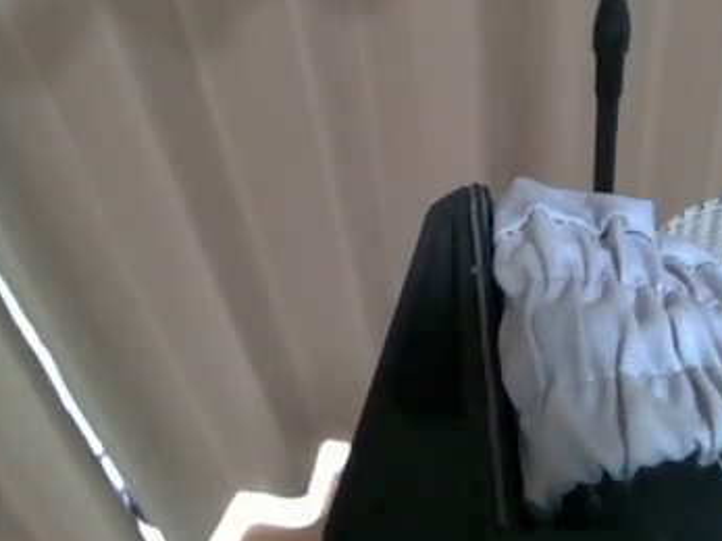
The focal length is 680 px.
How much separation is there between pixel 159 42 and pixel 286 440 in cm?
61.9

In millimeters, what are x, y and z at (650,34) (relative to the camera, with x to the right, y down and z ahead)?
(437, -359, 971)

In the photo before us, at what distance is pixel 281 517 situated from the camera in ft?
3.77

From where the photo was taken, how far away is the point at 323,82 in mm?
783

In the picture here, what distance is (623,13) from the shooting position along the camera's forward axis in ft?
1.86

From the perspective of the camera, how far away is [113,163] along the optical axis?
2.454 feet

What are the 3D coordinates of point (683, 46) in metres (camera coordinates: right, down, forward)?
(0.513, -0.358, 1.014)

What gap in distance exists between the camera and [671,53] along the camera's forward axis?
1008mm

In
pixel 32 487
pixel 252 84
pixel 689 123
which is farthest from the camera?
pixel 689 123

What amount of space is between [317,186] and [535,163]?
350mm

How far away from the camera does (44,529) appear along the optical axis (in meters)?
0.99

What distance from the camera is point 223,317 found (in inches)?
35.27

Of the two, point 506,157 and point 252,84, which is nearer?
point 252,84

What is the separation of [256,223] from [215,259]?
6.7 cm

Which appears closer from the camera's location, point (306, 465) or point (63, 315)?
point (63, 315)

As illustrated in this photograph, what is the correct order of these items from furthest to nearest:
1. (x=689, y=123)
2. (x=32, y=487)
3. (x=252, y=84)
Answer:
(x=689, y=123)
(x=32, y=487)
(x=252, y=84)

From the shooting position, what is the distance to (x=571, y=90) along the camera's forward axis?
95.1cm

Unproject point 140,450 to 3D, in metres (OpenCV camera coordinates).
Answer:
(-0.291, 0.239, 0.958)

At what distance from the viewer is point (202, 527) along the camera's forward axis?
108.9 centimetres

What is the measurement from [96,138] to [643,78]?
2.573 ft

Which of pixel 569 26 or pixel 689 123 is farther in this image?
pixel 689 123

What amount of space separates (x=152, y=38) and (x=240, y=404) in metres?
0.52

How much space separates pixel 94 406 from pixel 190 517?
0.28 m
